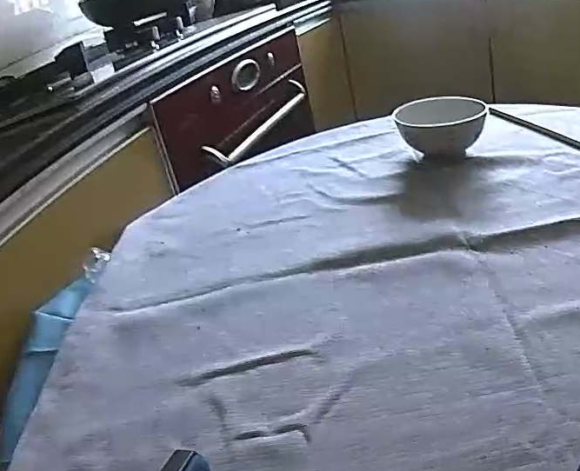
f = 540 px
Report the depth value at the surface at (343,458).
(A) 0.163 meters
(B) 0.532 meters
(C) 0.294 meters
(C)
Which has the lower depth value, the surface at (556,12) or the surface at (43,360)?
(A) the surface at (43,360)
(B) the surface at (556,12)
(A)
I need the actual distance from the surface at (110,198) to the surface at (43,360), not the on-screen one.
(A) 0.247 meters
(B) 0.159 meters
(A)
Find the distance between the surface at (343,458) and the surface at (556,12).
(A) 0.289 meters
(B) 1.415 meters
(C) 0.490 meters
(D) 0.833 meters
(B)
